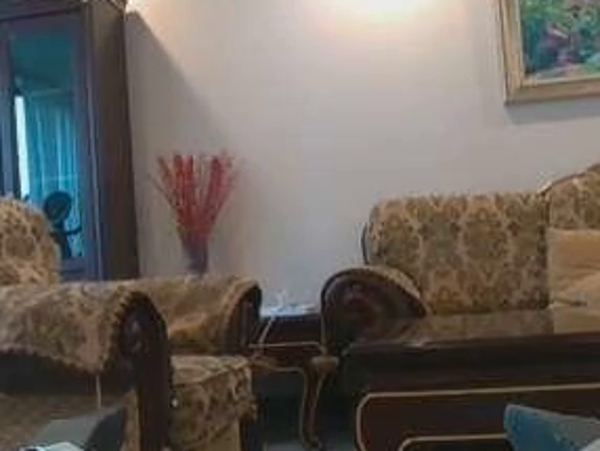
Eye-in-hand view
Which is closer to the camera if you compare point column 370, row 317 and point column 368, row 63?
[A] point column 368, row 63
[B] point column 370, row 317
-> [B] point column 370, row 317
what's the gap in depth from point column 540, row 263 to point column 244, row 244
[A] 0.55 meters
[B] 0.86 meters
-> [A] 0.55 meters
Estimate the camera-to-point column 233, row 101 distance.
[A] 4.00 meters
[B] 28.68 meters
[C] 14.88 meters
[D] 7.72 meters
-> [A] 4.00 meters
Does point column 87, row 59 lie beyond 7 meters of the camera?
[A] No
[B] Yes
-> [A] No
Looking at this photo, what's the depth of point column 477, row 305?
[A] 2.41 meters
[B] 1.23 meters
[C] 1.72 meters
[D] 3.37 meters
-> [D] 3.37 meters
